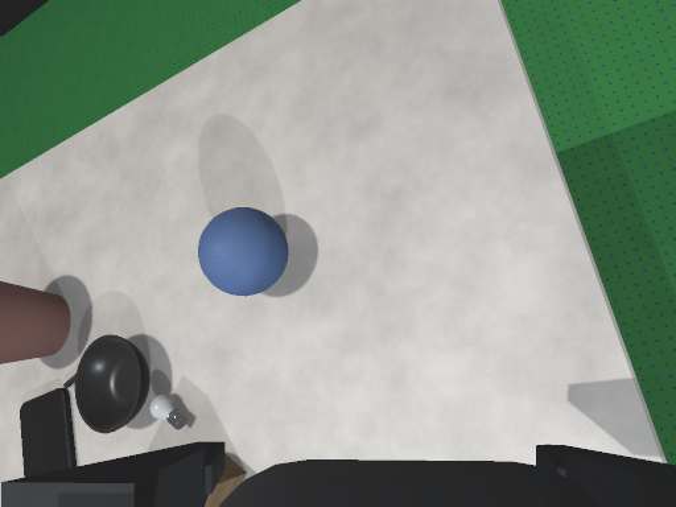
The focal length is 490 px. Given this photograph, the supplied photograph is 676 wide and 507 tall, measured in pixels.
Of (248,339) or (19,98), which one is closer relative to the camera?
(248,339)

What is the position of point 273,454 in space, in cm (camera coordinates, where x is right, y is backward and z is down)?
(-4.8, -36.9, 15.1)

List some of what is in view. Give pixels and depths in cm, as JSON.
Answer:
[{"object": "bulb", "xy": [168, 411], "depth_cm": 40.2}, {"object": "bowl", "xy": [111, 383], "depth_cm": 45.1}, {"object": "ball", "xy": [243, 251], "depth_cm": 33.7}, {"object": "phone", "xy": [48, 433], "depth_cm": 47.4}]

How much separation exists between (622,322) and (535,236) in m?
0.816

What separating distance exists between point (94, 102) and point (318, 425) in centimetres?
190.6

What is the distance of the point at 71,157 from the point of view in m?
0.540

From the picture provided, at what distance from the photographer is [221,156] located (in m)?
0.441

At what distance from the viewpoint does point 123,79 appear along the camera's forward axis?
1.816m

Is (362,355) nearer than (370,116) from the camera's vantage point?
Yes

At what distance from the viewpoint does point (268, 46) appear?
0.436m

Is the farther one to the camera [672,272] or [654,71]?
[654,71]

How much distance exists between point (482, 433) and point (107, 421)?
0.317 m

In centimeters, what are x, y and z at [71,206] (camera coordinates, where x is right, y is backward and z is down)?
(-28.5, -52.7, -5.0)

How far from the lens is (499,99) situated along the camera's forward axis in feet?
1.096

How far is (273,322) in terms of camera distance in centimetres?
38.8

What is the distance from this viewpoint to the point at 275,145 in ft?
1.362

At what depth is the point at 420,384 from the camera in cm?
32.8

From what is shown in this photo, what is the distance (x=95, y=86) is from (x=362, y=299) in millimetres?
1922
